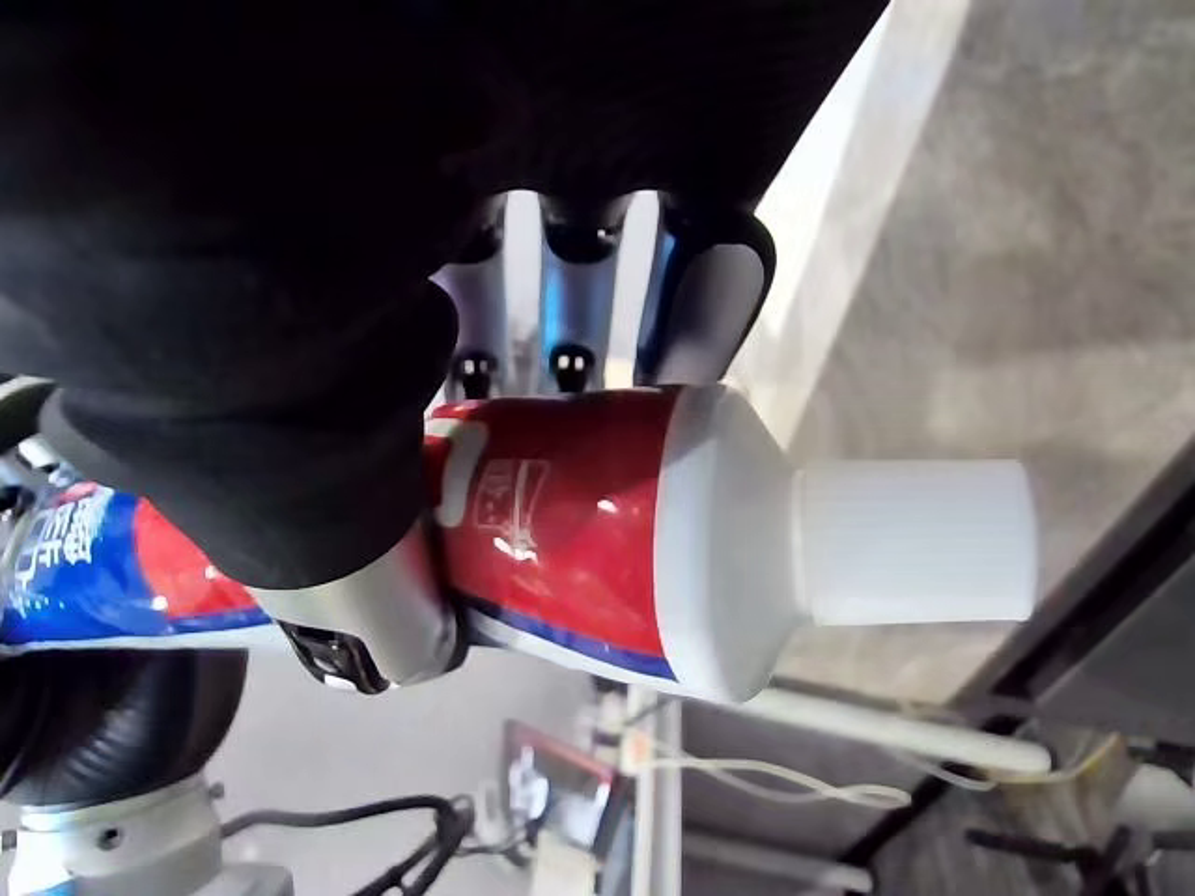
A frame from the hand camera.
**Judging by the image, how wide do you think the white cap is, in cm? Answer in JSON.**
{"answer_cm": 3.0}

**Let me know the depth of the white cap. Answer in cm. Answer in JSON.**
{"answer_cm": 7.5}

